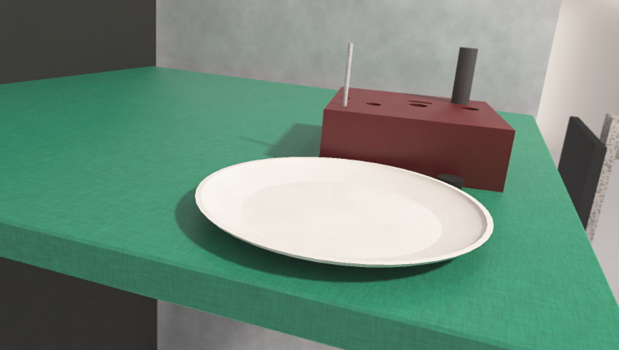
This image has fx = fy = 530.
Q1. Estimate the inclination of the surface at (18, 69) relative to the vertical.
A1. 0°.

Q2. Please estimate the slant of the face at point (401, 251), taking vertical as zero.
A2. 88°.

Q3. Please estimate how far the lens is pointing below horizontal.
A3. 17°.

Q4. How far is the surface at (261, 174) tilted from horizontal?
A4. 21°.

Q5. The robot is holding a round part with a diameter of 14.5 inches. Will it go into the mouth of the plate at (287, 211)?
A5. No.

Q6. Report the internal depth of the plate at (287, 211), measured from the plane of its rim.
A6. 0.5 inches.

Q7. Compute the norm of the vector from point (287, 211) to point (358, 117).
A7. 6.0 inches.

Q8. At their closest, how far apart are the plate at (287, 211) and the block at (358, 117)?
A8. 0.5 inches.

